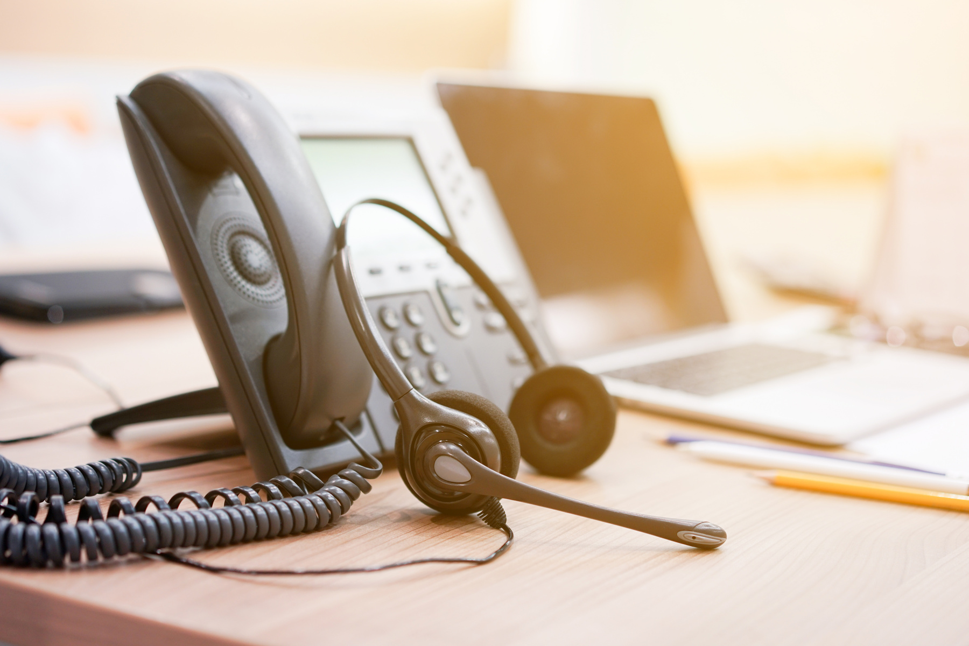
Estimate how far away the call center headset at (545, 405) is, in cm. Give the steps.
Opposite edges: (356, 203), (718, 546)
Actual span ≈ 22.8 cm
Apparent span = √((718 - 356)² + (546 - 203)²) = 499 px
Focal length ≈ 2160 px
Depth = focal length × actual span / apparent span = 2160 × 22.8 / 499 = 98.7 cm
